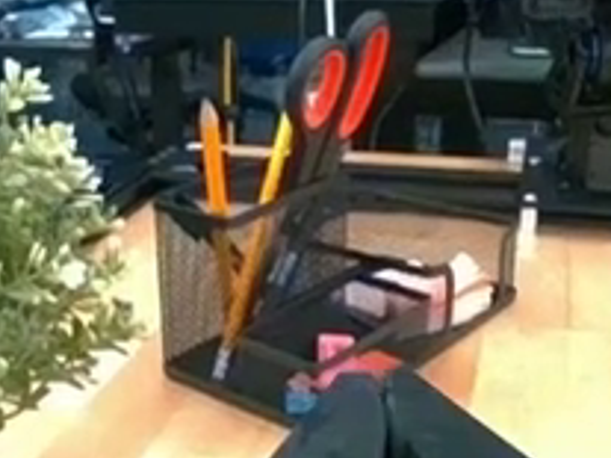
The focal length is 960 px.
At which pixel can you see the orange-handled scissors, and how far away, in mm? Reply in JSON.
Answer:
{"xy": [349, 84], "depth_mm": 476}

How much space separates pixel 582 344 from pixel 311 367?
0.559 ft

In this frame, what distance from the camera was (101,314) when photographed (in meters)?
0.296

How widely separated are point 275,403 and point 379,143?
66.8 cm

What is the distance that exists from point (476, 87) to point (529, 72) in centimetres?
5.8

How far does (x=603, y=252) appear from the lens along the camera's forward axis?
685 mm

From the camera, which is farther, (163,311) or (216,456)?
(163,311)

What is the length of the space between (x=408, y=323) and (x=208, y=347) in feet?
0.358

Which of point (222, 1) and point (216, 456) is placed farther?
point (222, 1)

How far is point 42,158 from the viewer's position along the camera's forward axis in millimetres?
277

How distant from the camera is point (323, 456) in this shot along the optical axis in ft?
0.264

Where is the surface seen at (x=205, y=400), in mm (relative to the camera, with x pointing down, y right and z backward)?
(88, -52, -485)

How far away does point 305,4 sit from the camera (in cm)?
104.5

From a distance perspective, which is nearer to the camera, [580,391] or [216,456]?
[216,456]

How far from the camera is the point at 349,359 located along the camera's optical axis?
1.613 feet

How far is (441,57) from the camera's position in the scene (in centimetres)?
106.1

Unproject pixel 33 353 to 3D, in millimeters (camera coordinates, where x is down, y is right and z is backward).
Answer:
(35, -78, -269)

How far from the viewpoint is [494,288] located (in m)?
0.589
